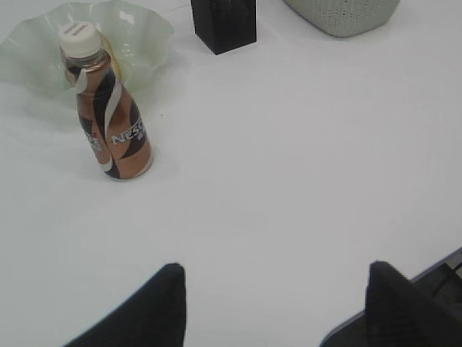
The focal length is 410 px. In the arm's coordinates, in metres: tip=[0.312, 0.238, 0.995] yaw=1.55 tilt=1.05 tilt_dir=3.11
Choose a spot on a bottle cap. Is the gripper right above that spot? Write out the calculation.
Bottle cap: at (80, 42)
Going straight down, the gripper lands: below the picture
Offset right in the picture: about -0.157 m
Offset up in the picture: about 0.253 m
Picture right, in the arm's axes = (cos(yaw), sin(yaw)) = (cos(1.55), sin(1.55)) = (0.021, 1.000)
Picture up, in the arm's axes = (-sin(yaw), cos(yaw)) = (-1.000, 0.021)
Move = offset right * picture right + offset up * picture up = -0.157 * (0.021, 1.000) + 0.253 * (-1.000, 0.021) = (-0.256, -0.152) m
New position = tip + move = (0.312, 0.238) + (-0.256, -0.152) = (0.056, 0.086) m
Length of the move = sqrt((-0.256)^2 + (-0.152)^2) = 0.298 m
Lined up (within 0.02 m)? 0.298 >= 0.02, so no
